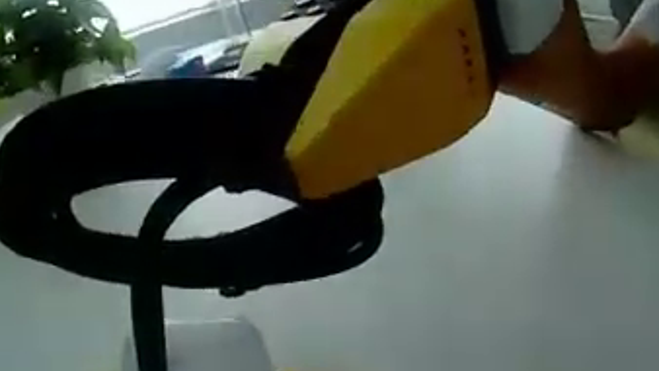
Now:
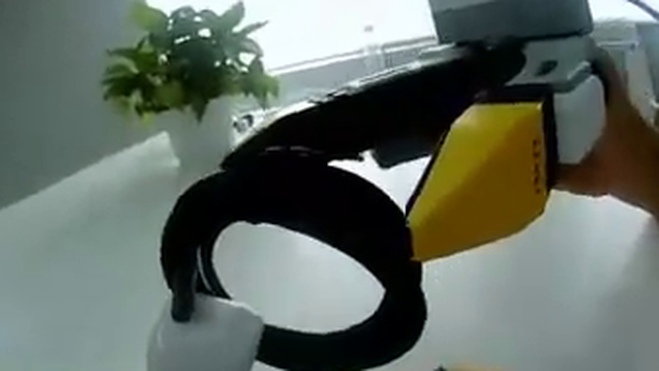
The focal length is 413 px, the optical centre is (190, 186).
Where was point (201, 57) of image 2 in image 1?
[52, 27]
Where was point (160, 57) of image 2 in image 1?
[7, 35]
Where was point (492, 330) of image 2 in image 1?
[469, 265]
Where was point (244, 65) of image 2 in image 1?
[98, 30]
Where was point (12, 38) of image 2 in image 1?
out of view
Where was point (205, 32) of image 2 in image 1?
[53, 1]
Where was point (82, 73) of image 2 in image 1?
out of view
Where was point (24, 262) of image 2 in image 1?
out of view
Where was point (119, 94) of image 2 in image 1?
out of view
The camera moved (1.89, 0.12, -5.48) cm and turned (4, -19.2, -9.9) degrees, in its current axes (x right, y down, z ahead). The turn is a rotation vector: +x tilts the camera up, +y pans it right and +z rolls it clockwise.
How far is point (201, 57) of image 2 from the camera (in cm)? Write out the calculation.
Same point in image 1: (52, 27)
Lens distortion: too large to triangulate
Estimated depth ≈ 78.3 cm
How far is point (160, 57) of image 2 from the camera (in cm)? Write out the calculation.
Same point in image 1: (7, 35)
Lens distortion: too large to triangulate
Estimated depth ≈ 81.5 cm
